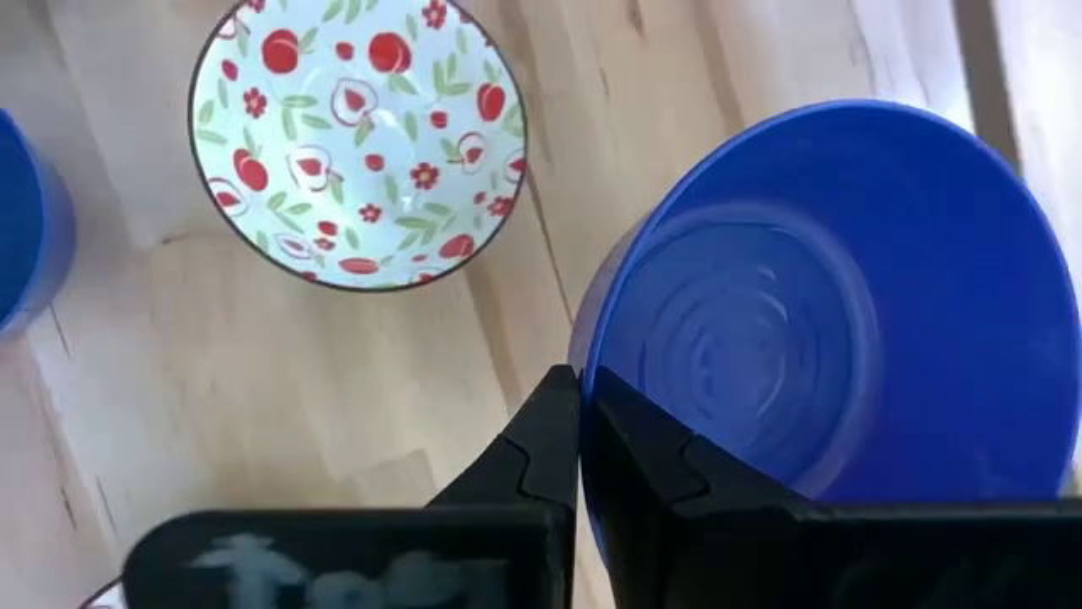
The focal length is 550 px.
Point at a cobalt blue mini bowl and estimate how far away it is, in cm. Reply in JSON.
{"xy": [46, 254], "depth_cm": 18.7}
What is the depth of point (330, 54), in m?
0.227
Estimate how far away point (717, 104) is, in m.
0.304
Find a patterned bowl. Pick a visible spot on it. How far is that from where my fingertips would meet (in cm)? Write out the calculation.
Where the fingertips would meet: pixel (591, 398), depth ≈ 10.9 cm
Patterned bowl: pixel (359, 119), depth ≈ 24.4 cm
Ahead = object depth - fingertip depth = 24.4 - 10.9 = 13.5 cm
Right of the fingertips ≈ -9.0 cm
Down from the fingertips ≈ -10.1 cm
Total distance = √(ahead² + right² + down²) = √(13.5² + (-9.0)² + (-10.1)²) = 19.1 cm
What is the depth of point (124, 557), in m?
0.228
